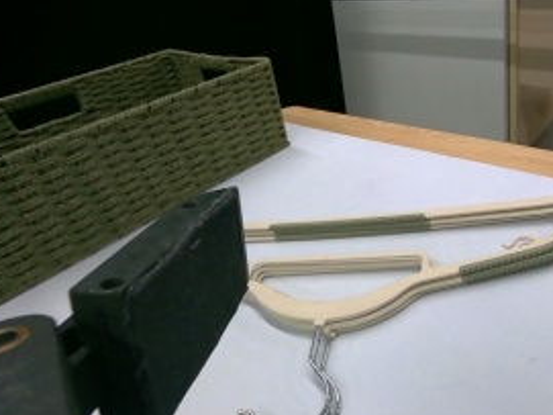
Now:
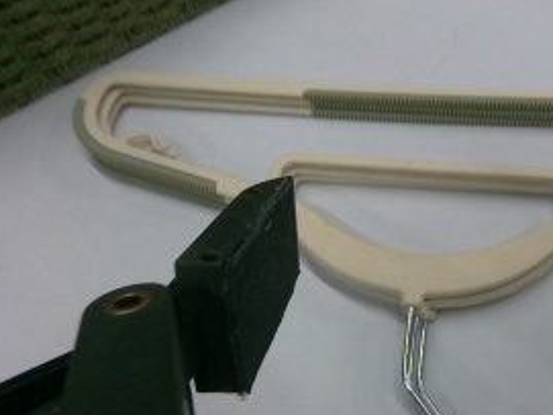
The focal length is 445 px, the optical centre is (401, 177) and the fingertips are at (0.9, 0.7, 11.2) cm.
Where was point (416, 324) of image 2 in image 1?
[321, 337]
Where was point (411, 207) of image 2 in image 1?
[327, 280]
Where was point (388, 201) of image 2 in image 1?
[315, 279]
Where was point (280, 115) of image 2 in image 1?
[257, 242]
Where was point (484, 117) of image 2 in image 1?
[379, 229]
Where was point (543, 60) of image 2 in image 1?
[421, 194]
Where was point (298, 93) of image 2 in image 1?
[266, 226]
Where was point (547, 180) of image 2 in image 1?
[407, 257]
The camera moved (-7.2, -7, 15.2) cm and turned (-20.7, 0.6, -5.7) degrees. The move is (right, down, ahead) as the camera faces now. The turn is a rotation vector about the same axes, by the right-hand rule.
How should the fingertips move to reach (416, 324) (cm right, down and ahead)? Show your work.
Match in image 1: (321, 337)
Lens distortion: small
With the camera's turn undone = (321, 337) rotated by (20.7, -0.6, 5.7) degrees = (314, 162)
Disparity in y = 162 - 324 = -162 px
Pixels from centre = 162 - 177 = -15 px
Depth = (focal length * move down - pixels from centre * move ahead) / disparity = (445 * (-7) - (-15) * 15.2) / (-162) = (-3115 - (-228)) / (-162) = -2887 / (-162) = 17.8 cm
Right of the camera = (x - centre x) * depth / focal length = (416 - 401) * 17.8 / 445 = 0.6 cm
Down from the camera = (y - centre y) * depth / focal length = (324 - 177) * 17.8 / 445 = 5.9 cm
From the fingertips = (right, down, depth) - fingertips = (0.6, 5.9, 17.8) - (0.9, 0.7, 11.2) = (-0.3, 5.2, 6.6) cm
Between the fingers? no
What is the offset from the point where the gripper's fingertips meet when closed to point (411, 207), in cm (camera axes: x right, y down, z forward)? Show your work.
Match in image 1: (327, 280)
Lens distortion: small
With the camera's turn undone = (327, 280) rotated by (20.7, -0.6, 5.7) degrees = (321, 109)
Disparity in y = 109 - 207 = -98 px
Pixels from centre = 109 - 177 = -68 px
Depth = (focal length * move down - pixels from centre * move ahead) / disparity = (445 * (-7) - (-68) * 15.2) / (-98) = (-3115 - (-1033.6)) / (-98) = -2081.4 / (-98) = 21.2 cm
Right of the camera = (x - centre x) * depth / focal length = (411 - 401) * 21.2 / 445 = 0.5 cm
Down from the camera = (y - centre y) * depth / focal length = (207 - 177) * 21.2 / 445 = 1.4 cm
From the fingertips = (right, down, depth) - fingertips = (0.5, 1.4, 21.2) - (0.9, 0.7, 11.2) = (-0.4, 0.7, 10.0) cm
Between the fingers? no
